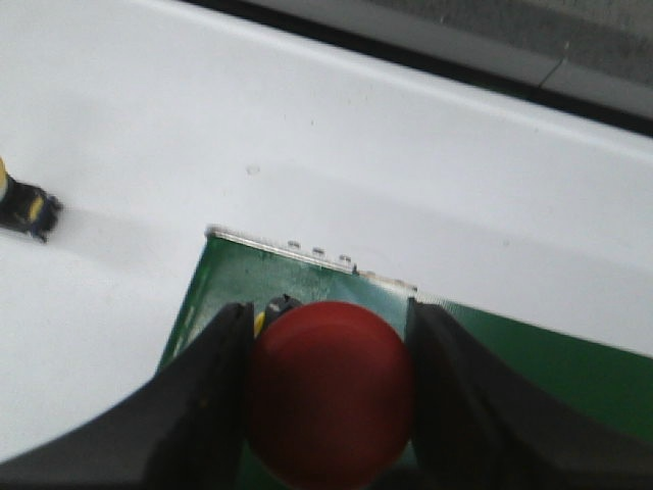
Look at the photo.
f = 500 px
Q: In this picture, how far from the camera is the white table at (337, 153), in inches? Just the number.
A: 13.7
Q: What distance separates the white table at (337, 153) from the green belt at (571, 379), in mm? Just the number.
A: 197
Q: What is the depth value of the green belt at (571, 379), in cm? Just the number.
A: 24.6
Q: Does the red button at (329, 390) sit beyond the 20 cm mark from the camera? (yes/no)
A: no
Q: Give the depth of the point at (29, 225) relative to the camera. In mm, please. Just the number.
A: 286
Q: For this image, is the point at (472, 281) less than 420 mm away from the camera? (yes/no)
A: yes
